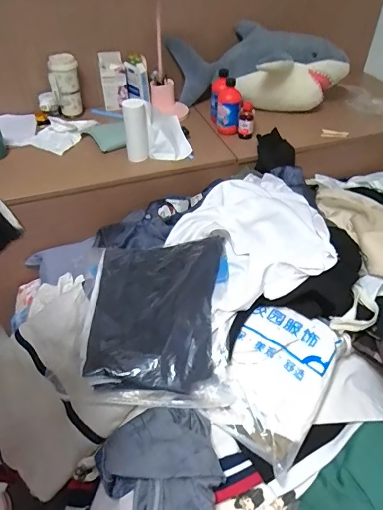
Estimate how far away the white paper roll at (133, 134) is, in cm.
105.1
